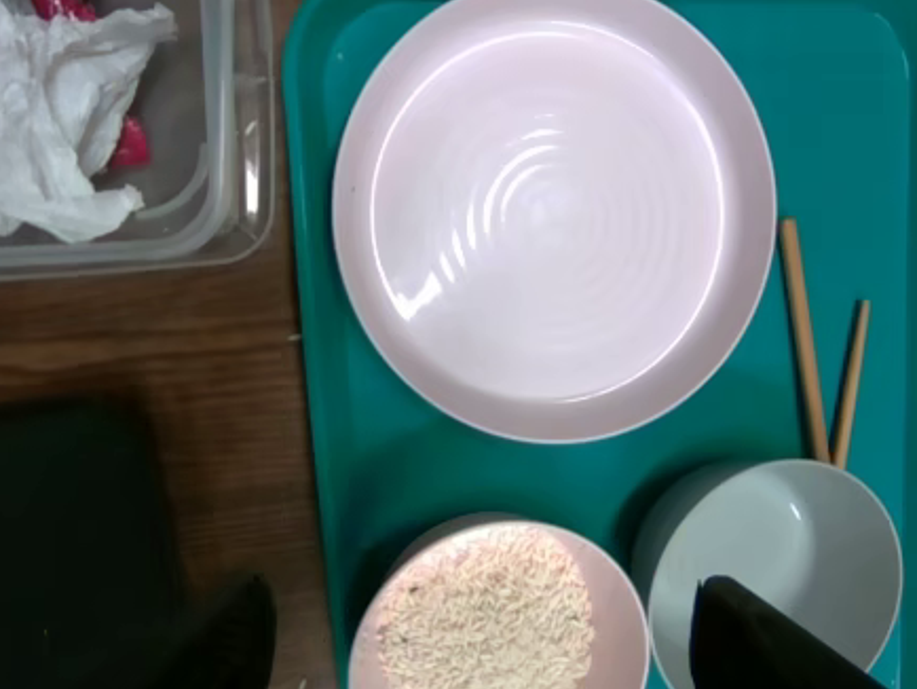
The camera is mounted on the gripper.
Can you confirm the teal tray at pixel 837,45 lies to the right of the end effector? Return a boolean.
True
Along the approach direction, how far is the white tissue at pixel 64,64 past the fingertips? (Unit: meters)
Along the tool axis, the white tissue at pixel 64,64 sits beyond the tool tip by 0.157 m.
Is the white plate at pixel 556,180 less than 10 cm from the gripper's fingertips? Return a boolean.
False
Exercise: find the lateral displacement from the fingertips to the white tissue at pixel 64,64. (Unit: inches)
The side offset from the fingertips to the white tissue at pixel 64,64 works out to 5.1 in left.
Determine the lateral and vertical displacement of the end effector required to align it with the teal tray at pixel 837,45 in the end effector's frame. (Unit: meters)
The in-plane displacement from the gripper axis to the teal tray at pixel 837,45 amounts to 0.162 m right and 0.065 m up.
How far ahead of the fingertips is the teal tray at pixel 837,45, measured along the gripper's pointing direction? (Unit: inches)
Along where the gripper points, the separation between its tips and the teal tray at pixel 837,45 is 10.9 in.
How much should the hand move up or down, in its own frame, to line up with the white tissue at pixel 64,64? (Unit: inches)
The gripper's vertical error to the white tissue at pixel 64,64, expressed in its own frame, is 2.5 in up.
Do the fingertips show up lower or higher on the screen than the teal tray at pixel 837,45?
In the image, the fingertips appear lower than the teal tray at pixel 837,45.
